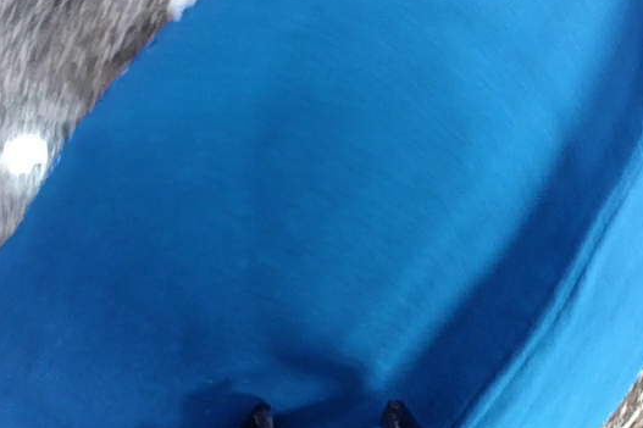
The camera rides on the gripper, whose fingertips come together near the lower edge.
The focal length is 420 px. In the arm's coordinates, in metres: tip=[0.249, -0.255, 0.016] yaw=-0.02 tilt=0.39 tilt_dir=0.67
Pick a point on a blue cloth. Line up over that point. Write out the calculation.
Blue cloth: pixel (409, 170)
Spot straight below the gripper: (324, 412)
Error right in the image ≈ 0.025 m
Error up in the image ≈ 0.059 m
Image right, in the arm's axes = (cos(yaw), sin(yaw)) = (cos(-0.02), sin(-0.02)) = (1.000, -0.020)
Image up, in the arm's axes = (-sin(yaw), cos(yaw)) = (0.020, 1.000)
Move = error right × image right + error up × image up = 0.025 × (1.000, -0.020) + 0.059 × (0.020, 1.000) = (0.026, 0.058) m
New position = tip + move = (0.249, -0.255) + (0.026, 0.058) = (0.275, -0.197) m
Distance to move = √(0.026² + 0.058²) = 0.064 m
Lined up already (within 0.02 m)? 0.064 ≥ 0.02, so no
